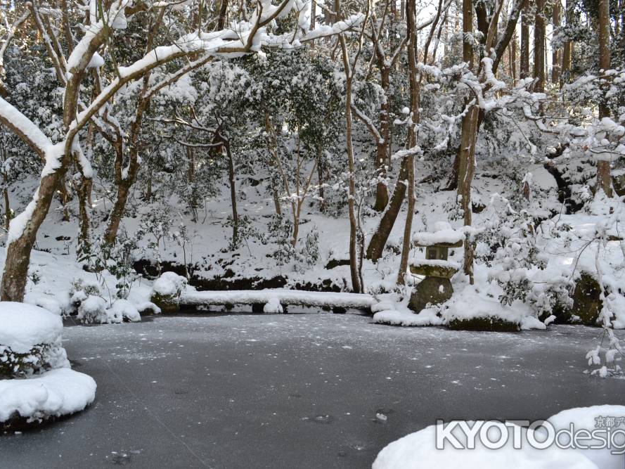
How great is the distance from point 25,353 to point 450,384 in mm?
4314

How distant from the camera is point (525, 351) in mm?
7173

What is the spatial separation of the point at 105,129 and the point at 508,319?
10182mm

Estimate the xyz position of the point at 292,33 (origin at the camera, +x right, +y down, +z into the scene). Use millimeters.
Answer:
(-269, -2751, 6856)

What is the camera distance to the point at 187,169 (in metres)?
19.2

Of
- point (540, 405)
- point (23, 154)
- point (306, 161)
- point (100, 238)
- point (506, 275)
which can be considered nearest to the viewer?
point (540, 405)

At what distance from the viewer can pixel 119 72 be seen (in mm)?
5989

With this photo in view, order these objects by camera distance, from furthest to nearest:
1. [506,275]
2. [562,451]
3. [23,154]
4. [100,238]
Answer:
1. [23,154]
2. [100,238]
3. [506,275]
4. [562,451]

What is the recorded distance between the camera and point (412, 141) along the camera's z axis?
12.9 meters

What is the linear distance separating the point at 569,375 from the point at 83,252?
10239 millimetres

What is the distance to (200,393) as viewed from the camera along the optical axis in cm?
510

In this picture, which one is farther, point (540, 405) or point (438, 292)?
point (438, 292)

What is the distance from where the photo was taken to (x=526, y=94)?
27.5 ft

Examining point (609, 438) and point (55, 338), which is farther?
point (55, 338)

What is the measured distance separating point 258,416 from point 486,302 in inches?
236

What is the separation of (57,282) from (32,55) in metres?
10.2

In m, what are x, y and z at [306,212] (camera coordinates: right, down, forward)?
(-0.23, -0.81, 18.55)

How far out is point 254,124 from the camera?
55.9ft

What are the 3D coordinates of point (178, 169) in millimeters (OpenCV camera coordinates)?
(-4961, -2391, 18526)

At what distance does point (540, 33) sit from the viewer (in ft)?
59.4

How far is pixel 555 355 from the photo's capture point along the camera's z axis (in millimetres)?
6934

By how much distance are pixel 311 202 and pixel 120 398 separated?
48.4ft

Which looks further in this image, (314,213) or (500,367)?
(314,213)
